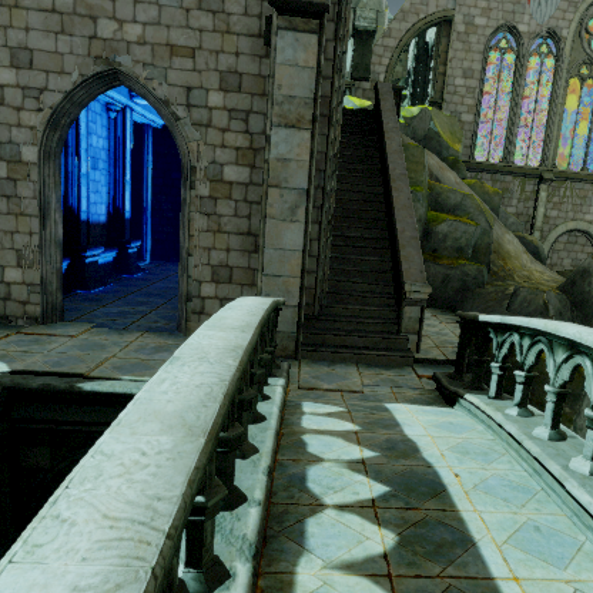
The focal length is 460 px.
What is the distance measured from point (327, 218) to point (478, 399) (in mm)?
4754

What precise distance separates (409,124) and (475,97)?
22.8 feet

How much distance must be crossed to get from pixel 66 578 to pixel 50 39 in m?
10.1

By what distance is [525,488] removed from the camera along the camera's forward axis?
400cm

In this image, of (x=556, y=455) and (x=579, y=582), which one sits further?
(x=556, y=455)

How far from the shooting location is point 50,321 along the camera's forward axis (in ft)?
32.5

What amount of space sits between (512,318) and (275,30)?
6.00 meters

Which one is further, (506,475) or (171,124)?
(171,124)

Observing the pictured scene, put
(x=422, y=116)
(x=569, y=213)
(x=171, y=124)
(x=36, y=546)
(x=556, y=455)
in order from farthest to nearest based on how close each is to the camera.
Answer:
1. (x=569, y=213)
2. (x=422, y=116)
3. (x=171, y=124)
4. (x=556, y=455)
5. (x=36, y=546)

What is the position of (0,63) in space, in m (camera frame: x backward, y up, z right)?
(-8.90, 4.25, -5.33)

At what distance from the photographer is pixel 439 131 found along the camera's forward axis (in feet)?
66.0

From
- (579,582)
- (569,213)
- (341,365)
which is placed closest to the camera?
(579,582)

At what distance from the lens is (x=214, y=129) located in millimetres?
8962

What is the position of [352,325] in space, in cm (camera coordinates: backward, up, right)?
(-917, -59, 118)

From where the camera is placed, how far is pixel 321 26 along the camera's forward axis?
7.54m

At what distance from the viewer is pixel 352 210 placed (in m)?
11.7

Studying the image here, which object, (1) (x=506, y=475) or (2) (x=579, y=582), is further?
(1) (x=506, y=475)

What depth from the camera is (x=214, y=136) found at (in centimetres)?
897

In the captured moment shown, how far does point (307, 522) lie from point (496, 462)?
2228 millimetres

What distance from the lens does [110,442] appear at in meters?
1.60

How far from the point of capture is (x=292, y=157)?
798 cm

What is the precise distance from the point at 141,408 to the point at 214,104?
8187 mm

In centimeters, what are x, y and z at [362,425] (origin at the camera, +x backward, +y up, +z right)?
(-534, -152, 81)
